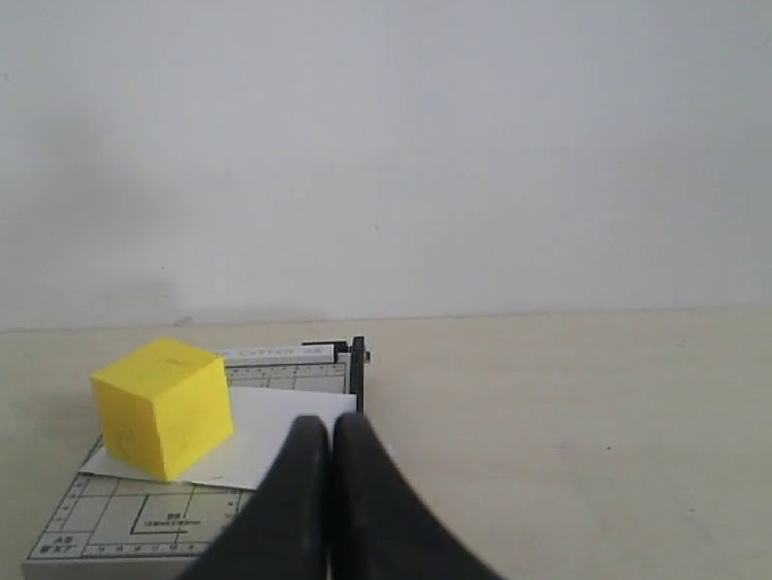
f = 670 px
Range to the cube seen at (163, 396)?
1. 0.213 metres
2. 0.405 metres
2
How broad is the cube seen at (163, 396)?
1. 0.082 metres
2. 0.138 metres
1
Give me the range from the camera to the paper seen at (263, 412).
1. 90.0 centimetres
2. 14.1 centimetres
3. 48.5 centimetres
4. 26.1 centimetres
3
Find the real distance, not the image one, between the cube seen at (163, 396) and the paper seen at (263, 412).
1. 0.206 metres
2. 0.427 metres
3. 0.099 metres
3
